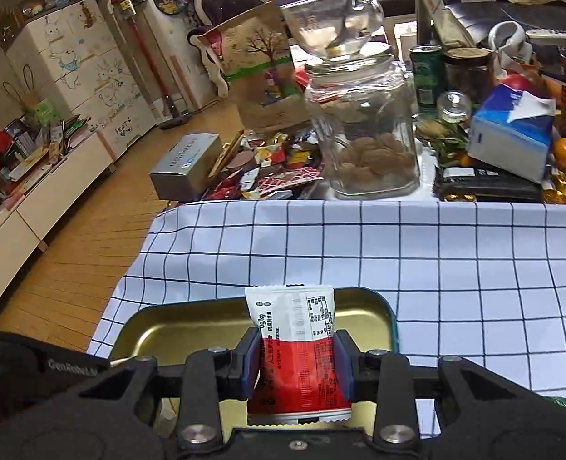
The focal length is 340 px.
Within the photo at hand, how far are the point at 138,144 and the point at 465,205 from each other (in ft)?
7.934

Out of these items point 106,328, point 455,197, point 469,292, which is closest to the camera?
point 469,292

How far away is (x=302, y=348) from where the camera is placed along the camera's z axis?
0.127 metres

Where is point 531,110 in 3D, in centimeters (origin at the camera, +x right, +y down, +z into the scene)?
(31.5, -16.2, 33.0)

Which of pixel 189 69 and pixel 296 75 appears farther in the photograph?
pixel 189 69

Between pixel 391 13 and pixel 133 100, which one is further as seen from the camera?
pixel 133 100

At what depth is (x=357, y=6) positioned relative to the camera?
29.1 centimetres

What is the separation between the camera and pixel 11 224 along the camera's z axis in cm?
134.3

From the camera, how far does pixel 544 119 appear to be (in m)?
0.326

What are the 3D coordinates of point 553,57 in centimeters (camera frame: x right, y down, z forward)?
(69.0, -47.0, 58.4)

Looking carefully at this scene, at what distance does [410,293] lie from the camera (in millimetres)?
313

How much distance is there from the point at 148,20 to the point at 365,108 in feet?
7.522

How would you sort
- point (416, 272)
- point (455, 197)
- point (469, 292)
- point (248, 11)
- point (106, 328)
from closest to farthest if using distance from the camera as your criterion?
point (469, 292)
point (416, 272)
point (455, 197)
point (106, 328)
point (248, 11)

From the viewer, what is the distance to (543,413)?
0.047 meters

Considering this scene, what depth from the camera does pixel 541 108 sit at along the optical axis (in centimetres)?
34.4

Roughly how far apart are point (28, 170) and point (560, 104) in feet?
7.467

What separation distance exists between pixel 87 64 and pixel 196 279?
230.8 centimetres

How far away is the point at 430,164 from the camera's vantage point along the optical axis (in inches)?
16.51

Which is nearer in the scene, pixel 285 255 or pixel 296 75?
pixel 285 255

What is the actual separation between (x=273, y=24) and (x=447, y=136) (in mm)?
356

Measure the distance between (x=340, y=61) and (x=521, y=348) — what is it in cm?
34.7

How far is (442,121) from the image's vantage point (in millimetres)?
451

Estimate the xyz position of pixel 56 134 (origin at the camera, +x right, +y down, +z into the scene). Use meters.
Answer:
(-1.372, -0.599, 1.663)
